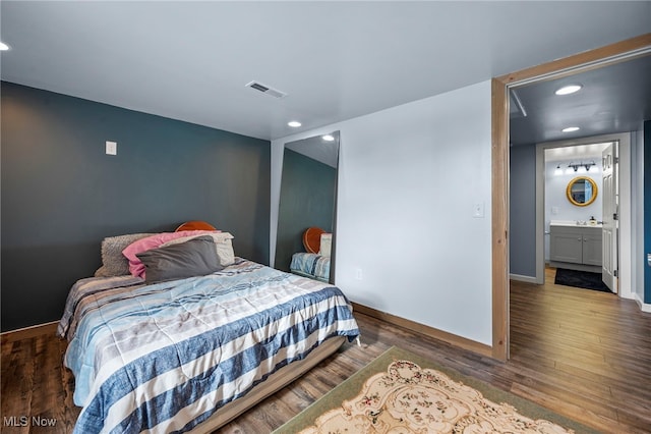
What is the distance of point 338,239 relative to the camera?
3.27 meters

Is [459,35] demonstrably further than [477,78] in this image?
No

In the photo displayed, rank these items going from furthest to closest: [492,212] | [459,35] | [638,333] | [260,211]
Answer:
[260,211], [638,333], [492,212], [459,35]

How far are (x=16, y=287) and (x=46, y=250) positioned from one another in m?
0.35

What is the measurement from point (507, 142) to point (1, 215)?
402 cm

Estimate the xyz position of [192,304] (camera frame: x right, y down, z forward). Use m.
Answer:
(-0.83, 0.54, 1.73)

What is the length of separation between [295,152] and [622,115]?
3.63 metres

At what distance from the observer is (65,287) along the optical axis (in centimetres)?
256

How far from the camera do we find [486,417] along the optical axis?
151 cm

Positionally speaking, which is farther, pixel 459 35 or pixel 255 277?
pixel 255 277

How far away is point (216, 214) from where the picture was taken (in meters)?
3.57

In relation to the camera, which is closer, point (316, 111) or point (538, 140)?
point (316, 111)

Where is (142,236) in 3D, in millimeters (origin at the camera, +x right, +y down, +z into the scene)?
(-1779, 193, 2715)

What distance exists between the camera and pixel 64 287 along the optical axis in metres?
2.55

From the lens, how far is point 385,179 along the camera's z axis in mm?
2820

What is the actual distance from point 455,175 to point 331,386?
1872 millimetres

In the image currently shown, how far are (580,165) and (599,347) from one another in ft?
15.7

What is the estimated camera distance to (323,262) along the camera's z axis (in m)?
3.34

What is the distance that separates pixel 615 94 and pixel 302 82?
2.70 m

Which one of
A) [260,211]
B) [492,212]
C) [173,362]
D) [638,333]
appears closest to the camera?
[173,362]

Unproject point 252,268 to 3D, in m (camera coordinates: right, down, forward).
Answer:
(-0.70, 0.49, 2.68)

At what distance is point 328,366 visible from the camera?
79.2 inches

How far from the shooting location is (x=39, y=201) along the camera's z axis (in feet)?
7.89
